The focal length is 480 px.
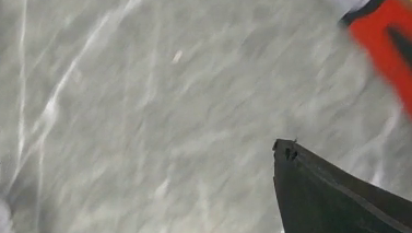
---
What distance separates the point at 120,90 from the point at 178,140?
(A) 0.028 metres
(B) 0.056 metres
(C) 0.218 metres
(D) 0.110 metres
(B)
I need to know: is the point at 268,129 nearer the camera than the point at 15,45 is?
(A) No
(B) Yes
(B)
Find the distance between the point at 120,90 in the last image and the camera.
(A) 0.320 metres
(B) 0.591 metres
(A)
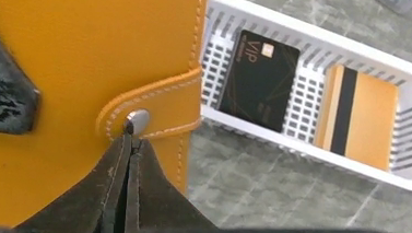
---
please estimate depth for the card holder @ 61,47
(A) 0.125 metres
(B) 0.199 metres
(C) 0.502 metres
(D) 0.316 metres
(A)
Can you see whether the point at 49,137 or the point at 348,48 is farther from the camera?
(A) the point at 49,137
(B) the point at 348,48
(B)
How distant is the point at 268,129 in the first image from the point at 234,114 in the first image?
0.022 metres
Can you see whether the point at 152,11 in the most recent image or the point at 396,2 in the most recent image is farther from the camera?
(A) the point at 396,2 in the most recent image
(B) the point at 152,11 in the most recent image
(A)
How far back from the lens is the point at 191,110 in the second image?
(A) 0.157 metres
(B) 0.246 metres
(A)
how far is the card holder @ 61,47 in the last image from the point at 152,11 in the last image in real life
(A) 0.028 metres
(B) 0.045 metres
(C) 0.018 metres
(A)
